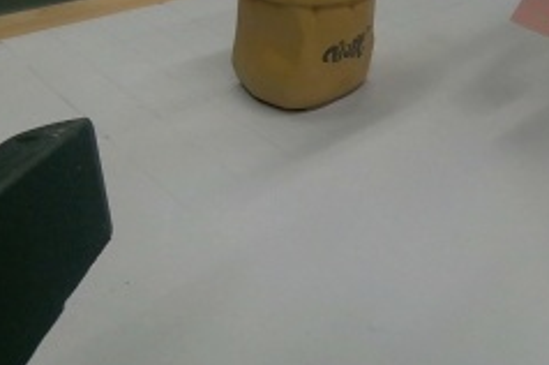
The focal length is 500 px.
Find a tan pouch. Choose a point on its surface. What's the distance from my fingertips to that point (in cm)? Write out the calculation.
Where the fingertips would meet: at (353, 147), depth ≈ 10.8 cm
Tan pouch: at (303, 31), depth ≈ 25.5 cm
Forward = object depth - fingertip depth = 25.5 - 10.8 = 14.7 cm
Right of the fingertips ≈ -1.9 cm
Down from the fingertips ≈ -6.6 cm
Total distance = √(forward² + right² + down²) = √(14.7² + (-1.9)² + (-6.6)²) = 16.2 cm
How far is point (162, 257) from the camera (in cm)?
19.3
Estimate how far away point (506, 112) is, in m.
0.30
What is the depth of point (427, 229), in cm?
21.4
